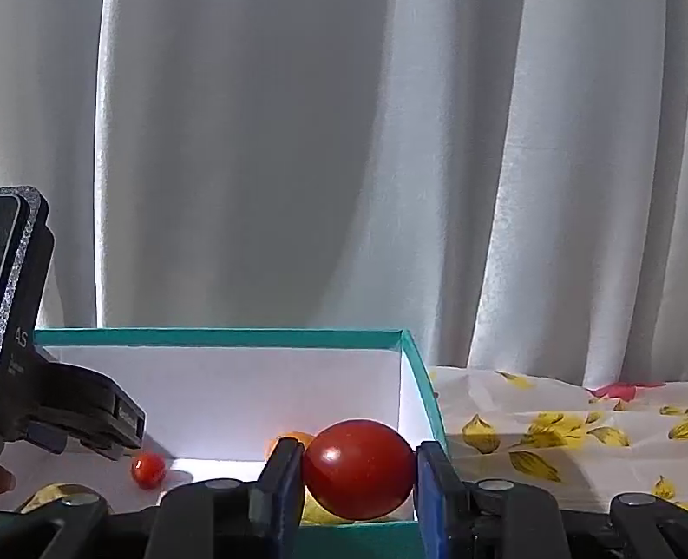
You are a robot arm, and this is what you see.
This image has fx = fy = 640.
Q1. Please verify whether the lens is less than 240 mm from the cherry tomato @ 148,469. Return a boolean.
A1. false

Q2. How far off is the box @ 218,337 from whoever took this picture, in millimeters? A rough figure will do.
A2. about 441 mm

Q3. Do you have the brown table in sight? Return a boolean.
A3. false

Q4. Give me the depth of the point at 485,467. (in millimeters) A rough figure will do.
A4. about 461 mm

